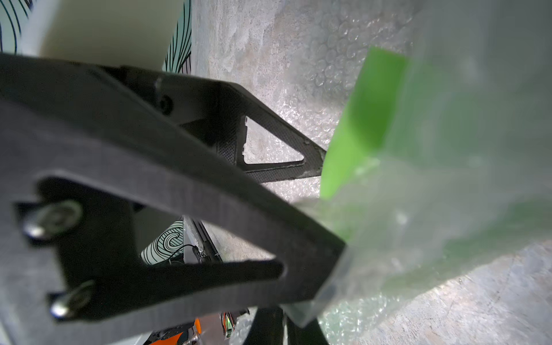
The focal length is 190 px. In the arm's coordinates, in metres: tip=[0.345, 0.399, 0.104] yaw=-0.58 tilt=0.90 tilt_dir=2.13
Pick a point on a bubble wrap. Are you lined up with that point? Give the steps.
Bubble wrap: pixel (301, 310)
Going straight down, the gripper lands at: (370, 226)
Error right in the image ≈ 0.026 m, ignoring height (the point only appears left of the landing spot because of the viewpoint)
Error up in the image ≈ 0.010 m, ignoring height (the point only appears below the landing spot because of the viewpoint)
Image right, in the arm's axes = (cos(yaw), sin(yaw)) = (cos(-0.58), sin(-0.58)) = (0.836, -0.548)
Image up, in the arm's axes = (-sin(yaw), cos(yaw)) = (0.548, 0.836)
Move = error right * image right + error up * image up = 0.026 * (0.836, -0.548) + 0.010 * (0.548, 0.836) = (0.027, -0.006) m
New position = tip + move = (0.345, 0.399) + (0.027, -0.006) = (0.372, 0.393) m
Length of the move = sqrt(0.027^2 + (-0.006)^2) = 0.028 m
Lined up (within 0.02 m)? 0.028 >= 0.02, so no
